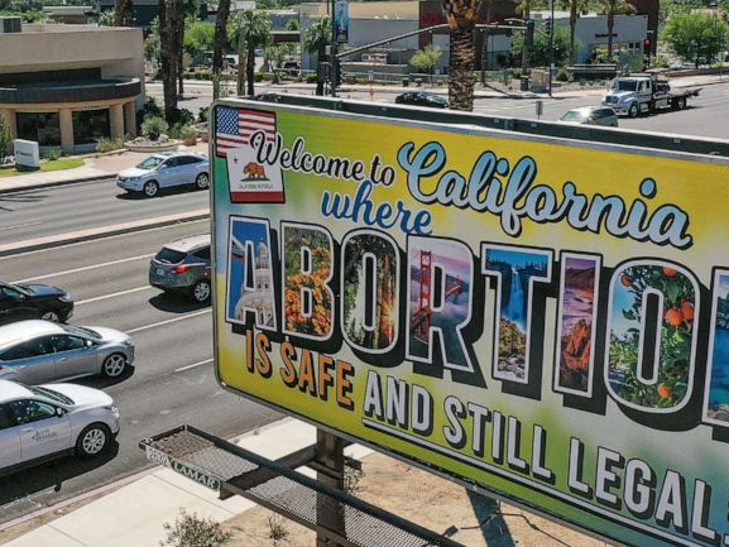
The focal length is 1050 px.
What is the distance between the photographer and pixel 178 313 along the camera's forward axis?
29213 mm

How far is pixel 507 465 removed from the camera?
32.1 ft

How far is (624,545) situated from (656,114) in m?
62.3

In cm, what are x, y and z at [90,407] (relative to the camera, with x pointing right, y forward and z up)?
(-511, 1968, -249)

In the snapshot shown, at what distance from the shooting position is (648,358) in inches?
340

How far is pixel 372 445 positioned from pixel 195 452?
2104 mm

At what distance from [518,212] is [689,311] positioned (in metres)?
1.83

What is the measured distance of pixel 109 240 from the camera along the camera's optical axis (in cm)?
3762

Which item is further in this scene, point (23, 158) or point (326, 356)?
point (23, 158)

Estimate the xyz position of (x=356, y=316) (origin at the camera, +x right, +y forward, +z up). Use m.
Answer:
(-0.08, 11.06, -0.45)

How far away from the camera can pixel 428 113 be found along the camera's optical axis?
10.7m

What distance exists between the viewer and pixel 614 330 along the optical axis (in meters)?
8.82

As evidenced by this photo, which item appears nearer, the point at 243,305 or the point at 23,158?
the point at 243,305

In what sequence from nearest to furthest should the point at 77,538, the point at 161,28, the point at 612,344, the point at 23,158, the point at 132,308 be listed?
the point at 612,344, the point at 77,538, the point at 132,308, the point at 23,158, the point at 161,28

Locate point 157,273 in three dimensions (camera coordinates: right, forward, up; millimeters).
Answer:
(-5865, 29773, 4)

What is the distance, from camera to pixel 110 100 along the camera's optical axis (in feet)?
198

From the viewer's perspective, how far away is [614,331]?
347 inches

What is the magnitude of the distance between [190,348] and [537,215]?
59.3 ft

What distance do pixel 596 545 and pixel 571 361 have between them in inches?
297

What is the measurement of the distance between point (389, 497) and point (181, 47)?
6093 centimetres

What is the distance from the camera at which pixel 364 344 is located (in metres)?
11.0

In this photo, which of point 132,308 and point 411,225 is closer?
point 411,225

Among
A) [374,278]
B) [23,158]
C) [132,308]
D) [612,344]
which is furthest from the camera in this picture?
[23,158]
